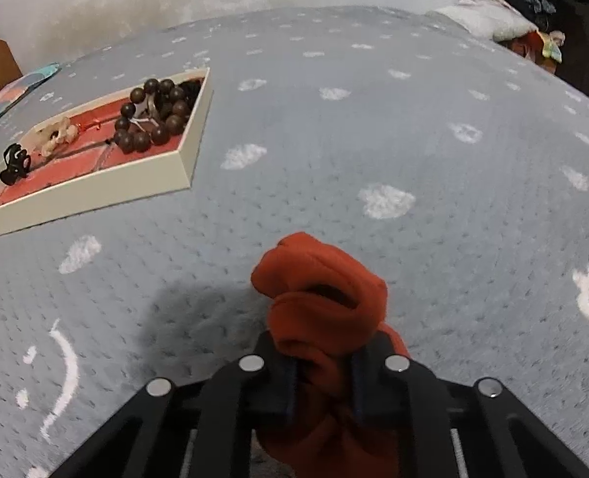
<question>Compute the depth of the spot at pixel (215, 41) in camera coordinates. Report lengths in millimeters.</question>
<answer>Around 658 millimeters.</answer>
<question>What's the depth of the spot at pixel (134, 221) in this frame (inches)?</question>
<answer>Looks like 8.0 inches.</answer>
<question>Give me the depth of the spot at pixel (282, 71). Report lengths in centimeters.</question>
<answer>The camera is 40.9 centimeters from the spot at pixel (282, 71).</answer>
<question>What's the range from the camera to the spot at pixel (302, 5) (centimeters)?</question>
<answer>113.2 centimeters or so.</answer>
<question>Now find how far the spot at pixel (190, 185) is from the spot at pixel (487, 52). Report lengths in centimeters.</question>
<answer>That's roughly 81.4 centimeters.</answer>
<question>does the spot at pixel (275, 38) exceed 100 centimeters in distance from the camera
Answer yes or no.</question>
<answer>no</answer>
